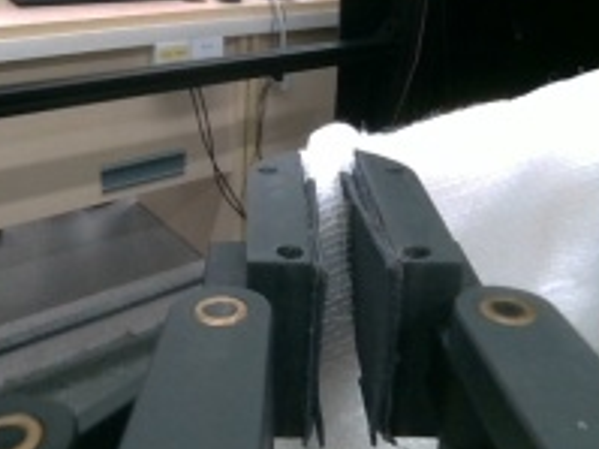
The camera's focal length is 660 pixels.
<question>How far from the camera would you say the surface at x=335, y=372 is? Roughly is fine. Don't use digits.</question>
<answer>Eleven centimetres.</answer>
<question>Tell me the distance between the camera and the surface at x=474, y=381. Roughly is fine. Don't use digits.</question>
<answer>Seven centimetres.</answer>
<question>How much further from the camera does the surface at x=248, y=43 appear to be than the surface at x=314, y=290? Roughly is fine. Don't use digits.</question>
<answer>One hundred forty centimetres.</answer>
